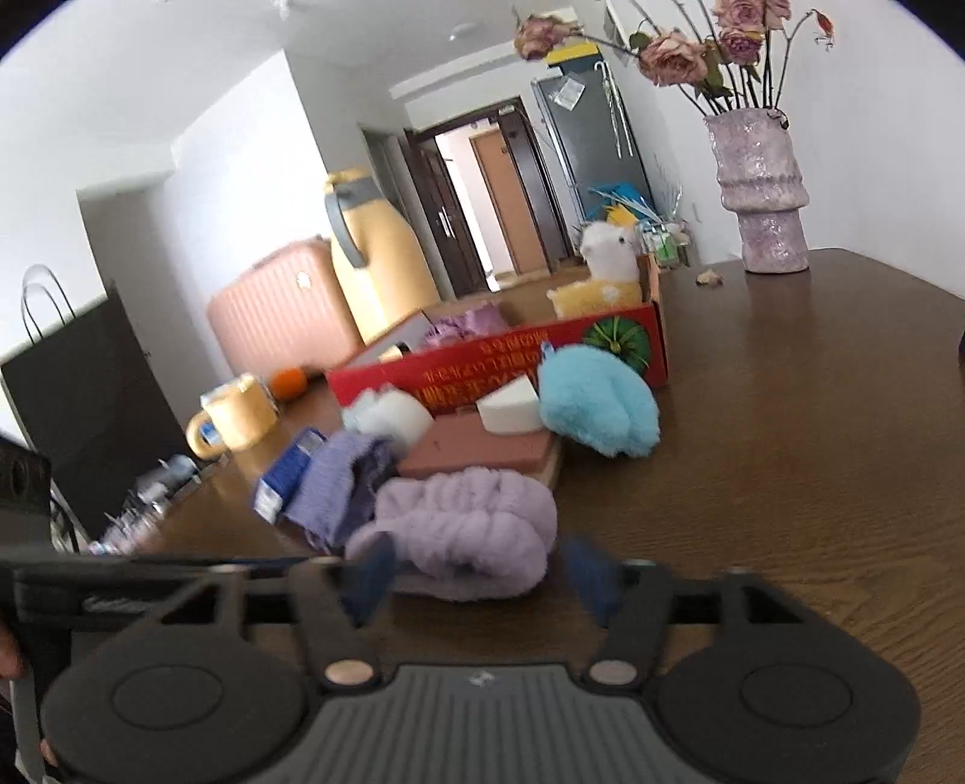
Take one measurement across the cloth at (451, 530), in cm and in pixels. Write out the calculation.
Real size ≈ 6.0 cm
Opposite edges: (444, 599), (458, 473)
Apparent size = √((458 − 444)² + (599 − 473)²) = 127 px
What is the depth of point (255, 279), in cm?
69.3
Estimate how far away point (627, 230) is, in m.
0.443
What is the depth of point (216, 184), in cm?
263.6
